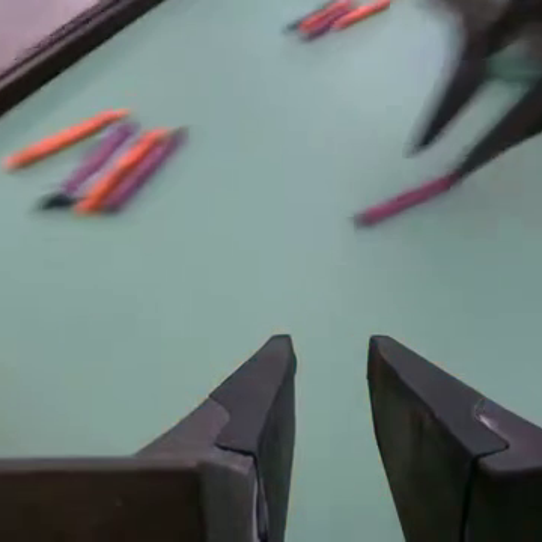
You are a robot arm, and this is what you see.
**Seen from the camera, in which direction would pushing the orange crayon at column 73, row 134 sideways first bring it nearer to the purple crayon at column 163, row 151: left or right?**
Right

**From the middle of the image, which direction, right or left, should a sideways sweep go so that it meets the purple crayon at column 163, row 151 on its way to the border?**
Left

